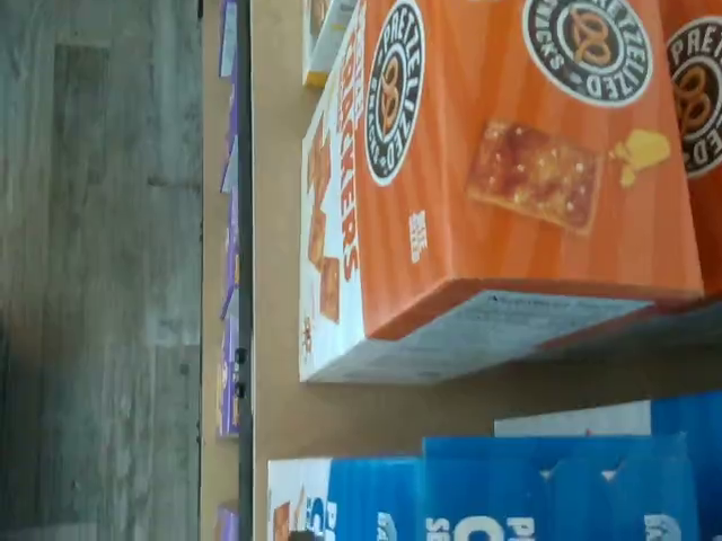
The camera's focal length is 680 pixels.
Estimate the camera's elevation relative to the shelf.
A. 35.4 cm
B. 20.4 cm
A. 35.4 cm

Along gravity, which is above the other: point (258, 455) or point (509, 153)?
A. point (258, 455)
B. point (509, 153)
B. point (509, 153)

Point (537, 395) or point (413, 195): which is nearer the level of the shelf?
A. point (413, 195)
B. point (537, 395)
B. point (537, 395)

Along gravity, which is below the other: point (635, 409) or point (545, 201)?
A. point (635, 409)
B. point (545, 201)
A. point (635, 409)

